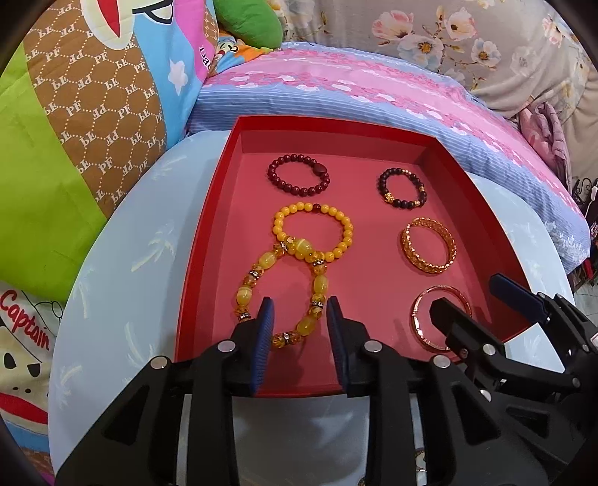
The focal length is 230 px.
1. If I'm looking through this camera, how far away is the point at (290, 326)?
Around 14 centimeters.
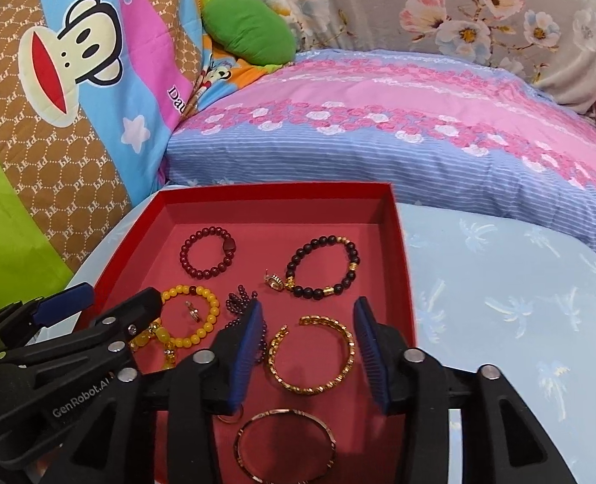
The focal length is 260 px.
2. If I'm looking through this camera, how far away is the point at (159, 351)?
Around 18 centimeters.
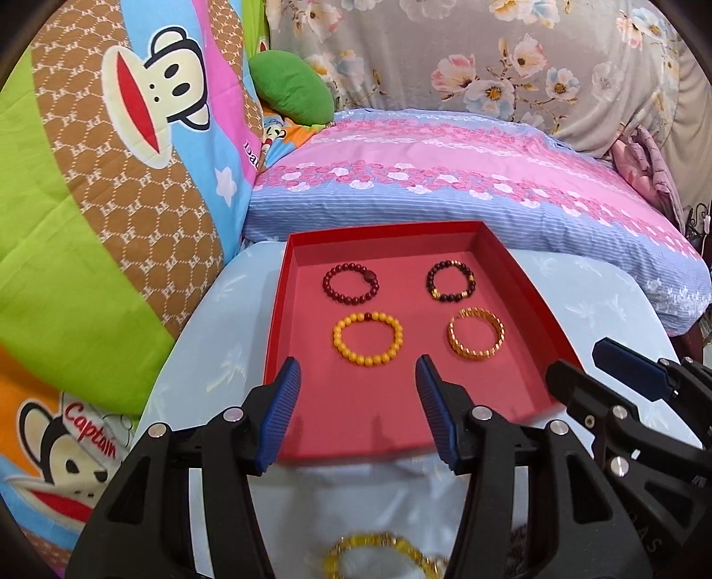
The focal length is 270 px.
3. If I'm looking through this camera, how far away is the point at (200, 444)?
Around 7 centimeters.
